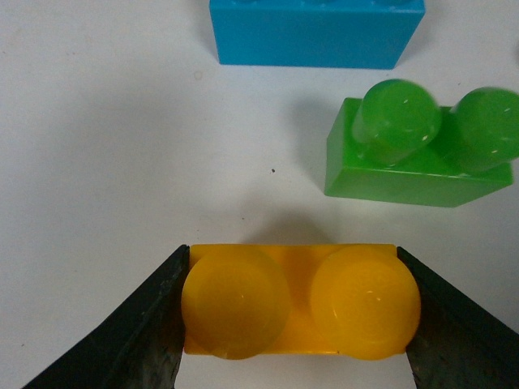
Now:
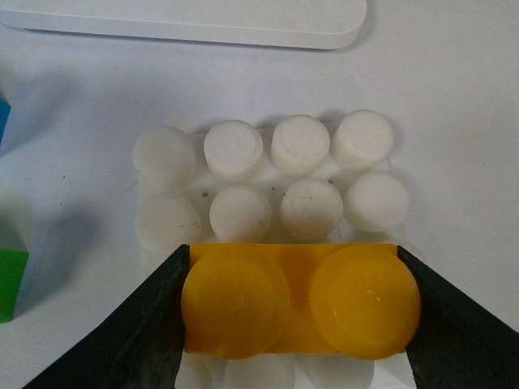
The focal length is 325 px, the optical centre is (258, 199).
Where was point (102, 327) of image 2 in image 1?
on the gripper
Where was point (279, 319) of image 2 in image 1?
moved
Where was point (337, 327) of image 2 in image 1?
moved
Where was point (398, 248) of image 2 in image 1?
on the gripper
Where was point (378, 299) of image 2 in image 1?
moved
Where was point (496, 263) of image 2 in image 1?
out of view
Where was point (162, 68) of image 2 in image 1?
out of view
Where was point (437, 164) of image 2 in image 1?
out of view
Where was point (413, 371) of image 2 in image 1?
on the gripper
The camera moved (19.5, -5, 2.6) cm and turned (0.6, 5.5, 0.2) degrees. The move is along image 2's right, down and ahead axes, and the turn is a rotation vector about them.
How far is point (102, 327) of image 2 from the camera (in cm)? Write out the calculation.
Same point in image 1: it moves with the camera, so can't triangulate
Depth by eye ≈ 6.6 cm
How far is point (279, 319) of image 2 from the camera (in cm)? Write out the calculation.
Same point in image 1: it moved, so can't triangulate
Depth by eye ≈ 7.6 cm
